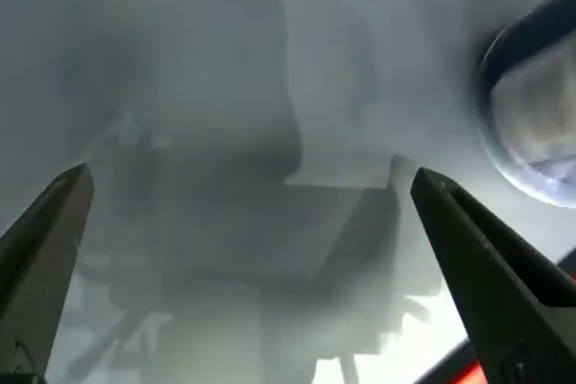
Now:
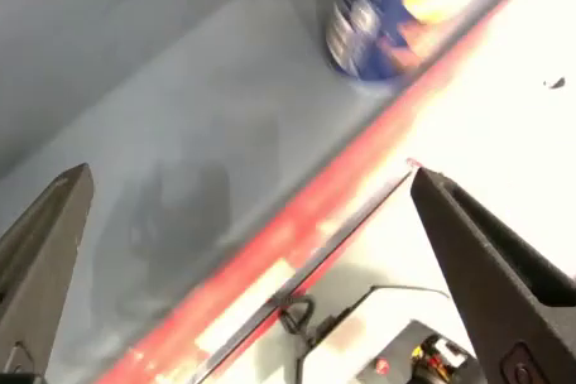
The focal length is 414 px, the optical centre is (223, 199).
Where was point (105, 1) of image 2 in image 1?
out of view
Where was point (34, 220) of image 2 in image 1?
on the gripper
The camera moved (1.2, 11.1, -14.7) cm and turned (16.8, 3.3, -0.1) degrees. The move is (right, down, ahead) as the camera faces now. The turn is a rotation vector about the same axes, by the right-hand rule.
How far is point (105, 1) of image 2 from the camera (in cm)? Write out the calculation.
In image 1: out of view, so can't triangulate
Estimated depth: about 32.2 cm
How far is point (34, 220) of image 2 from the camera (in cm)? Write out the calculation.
In image 1: it moves with the camera, so can't triangulate
Estimated depth: about 10.1 cm
